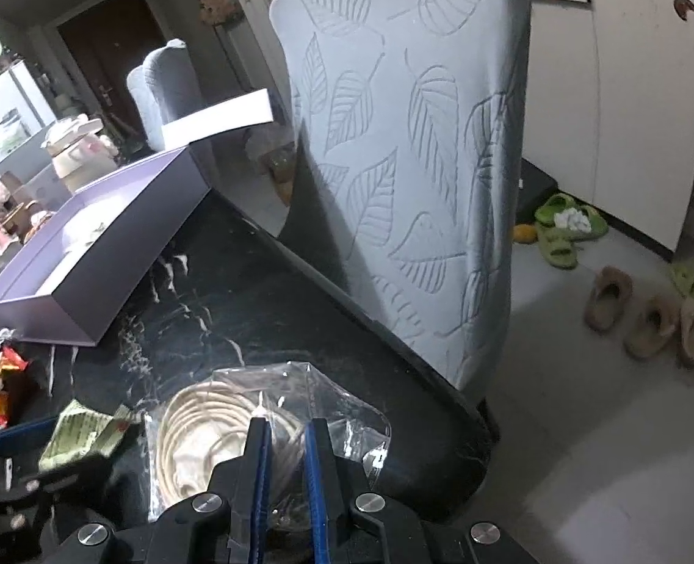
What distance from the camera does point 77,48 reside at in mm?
2460

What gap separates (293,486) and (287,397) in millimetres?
37

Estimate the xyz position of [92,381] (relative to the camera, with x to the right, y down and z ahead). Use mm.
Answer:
(-176, 66, 211)

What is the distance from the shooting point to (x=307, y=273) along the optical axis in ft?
0.786

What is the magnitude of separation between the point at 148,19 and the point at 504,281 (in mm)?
4102

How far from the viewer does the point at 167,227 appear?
12.70 inches

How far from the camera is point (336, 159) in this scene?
0.529 metres

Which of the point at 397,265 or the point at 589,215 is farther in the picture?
the point at 589,215

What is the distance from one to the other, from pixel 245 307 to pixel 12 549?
7.38 inches

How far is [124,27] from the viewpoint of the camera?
2.631 meters

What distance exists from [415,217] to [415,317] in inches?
4.86

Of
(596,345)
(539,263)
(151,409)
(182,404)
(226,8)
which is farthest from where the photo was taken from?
(226,8)

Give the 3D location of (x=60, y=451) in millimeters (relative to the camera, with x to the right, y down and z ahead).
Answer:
(-168, 97, 158)

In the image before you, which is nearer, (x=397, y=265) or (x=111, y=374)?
(x=111, y=374)

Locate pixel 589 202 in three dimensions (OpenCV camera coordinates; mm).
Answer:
(962, -338, 1239)

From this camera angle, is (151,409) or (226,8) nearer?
(151,409)

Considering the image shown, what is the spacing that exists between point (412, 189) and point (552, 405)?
0.724 meters

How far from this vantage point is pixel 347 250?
54.8 cm

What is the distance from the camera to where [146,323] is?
9.55 inches

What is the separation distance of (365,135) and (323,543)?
1.568 feet

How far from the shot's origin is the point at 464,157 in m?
0.367

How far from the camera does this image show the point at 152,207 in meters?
0.304

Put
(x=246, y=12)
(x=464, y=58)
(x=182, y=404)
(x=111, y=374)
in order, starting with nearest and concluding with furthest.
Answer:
(x=182, y=404) < (x=111, y=374) < (x=464, y=58) < (x=246, y=12)
